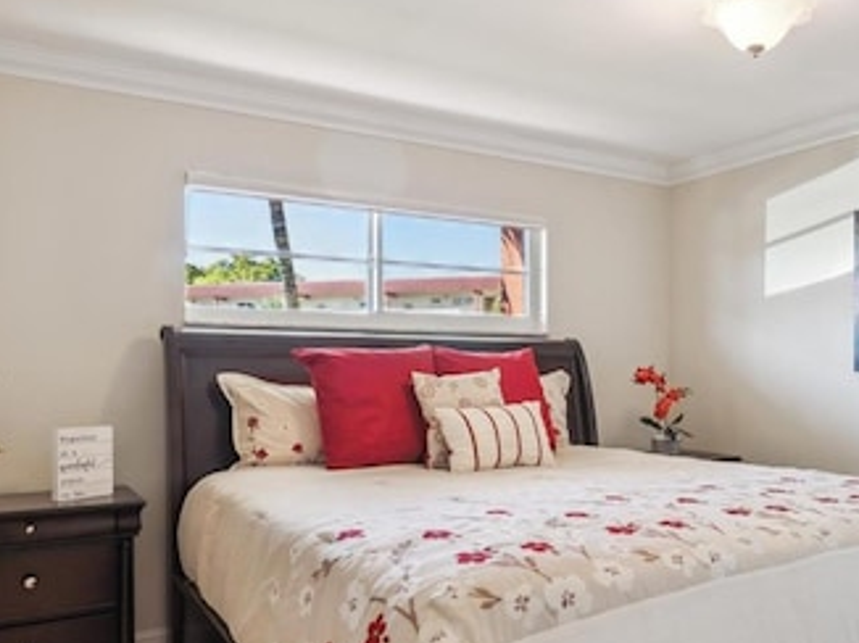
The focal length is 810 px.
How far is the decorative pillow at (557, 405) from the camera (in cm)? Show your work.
Opposite edges: (549, 371), (567, 446)
Actual size ≈ 35.2 cm
Size in pixels = √((567 − 549)² + (446 − 371)²) = 77 px
Depth = focal length × actual size ÷ size in pixels = 810 × 35.2 ÷ 77 = 370.3 cm
